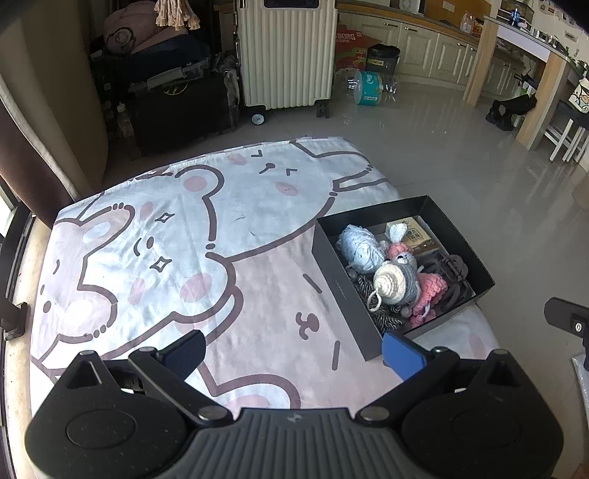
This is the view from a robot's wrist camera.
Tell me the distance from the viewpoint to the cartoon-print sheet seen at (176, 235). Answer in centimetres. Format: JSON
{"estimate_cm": 41.0}

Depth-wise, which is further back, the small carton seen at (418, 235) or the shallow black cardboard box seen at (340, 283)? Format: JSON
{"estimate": "small carton"}

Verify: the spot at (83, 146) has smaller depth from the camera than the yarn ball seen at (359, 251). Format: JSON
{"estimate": false}

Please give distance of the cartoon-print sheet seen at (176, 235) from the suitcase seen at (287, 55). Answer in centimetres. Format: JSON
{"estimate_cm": 79.5}

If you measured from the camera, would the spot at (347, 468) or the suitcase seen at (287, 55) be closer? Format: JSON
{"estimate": "spot at (347, 468)"}

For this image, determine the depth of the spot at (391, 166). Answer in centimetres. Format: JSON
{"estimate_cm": 81.9}

